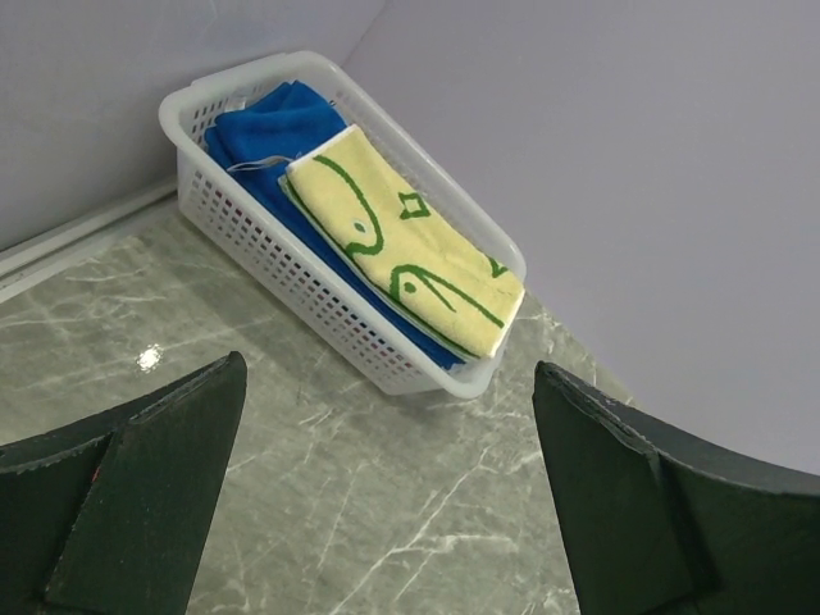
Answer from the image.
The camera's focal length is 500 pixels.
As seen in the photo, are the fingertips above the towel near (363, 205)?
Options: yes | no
no
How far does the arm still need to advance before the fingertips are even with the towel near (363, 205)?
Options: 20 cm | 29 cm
29 cm
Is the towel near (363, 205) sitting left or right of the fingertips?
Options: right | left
left
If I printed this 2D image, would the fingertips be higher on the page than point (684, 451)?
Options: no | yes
yes
